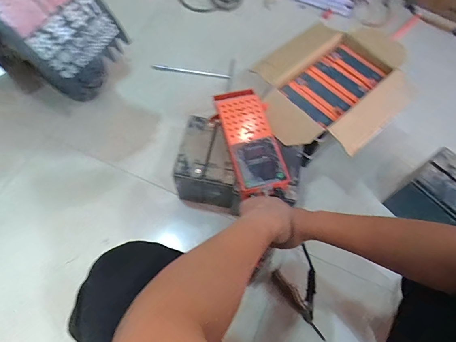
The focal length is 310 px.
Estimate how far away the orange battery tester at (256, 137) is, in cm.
73.0
